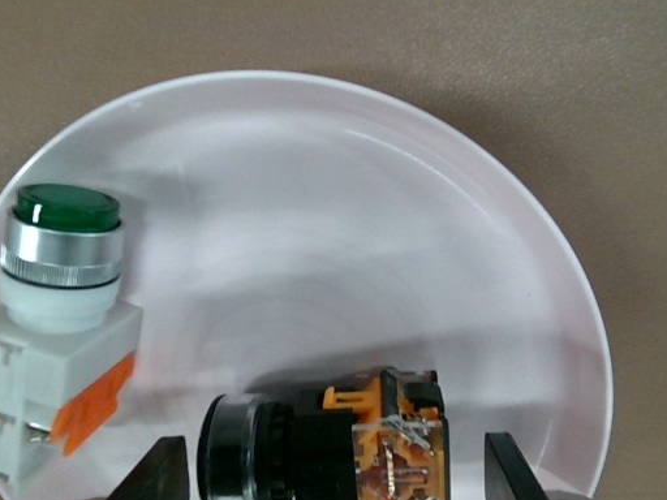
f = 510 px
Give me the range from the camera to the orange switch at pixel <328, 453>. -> About 13.2 cm from the camera.
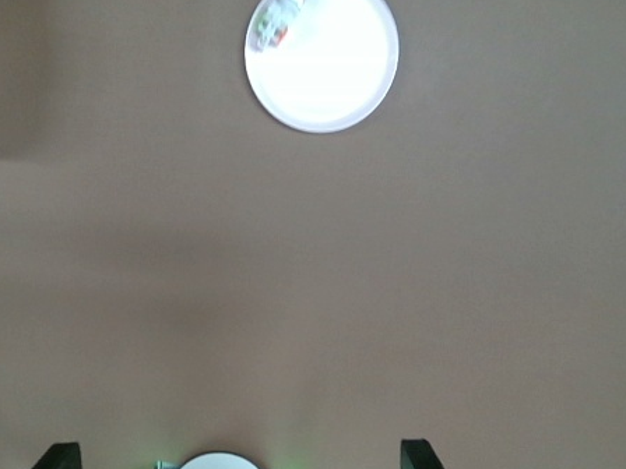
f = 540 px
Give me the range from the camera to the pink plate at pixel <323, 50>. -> About 67.1 cm from the camera.
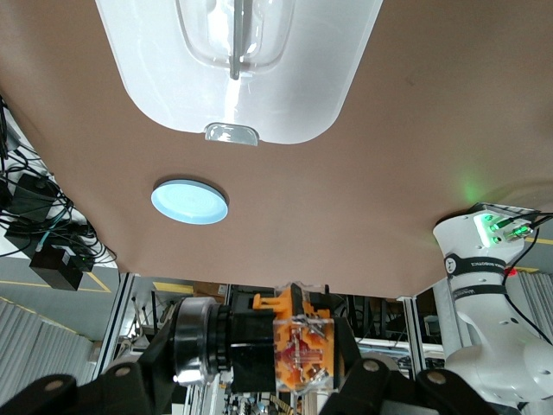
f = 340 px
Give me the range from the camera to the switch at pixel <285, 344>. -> About 12.9 cm from the camera.
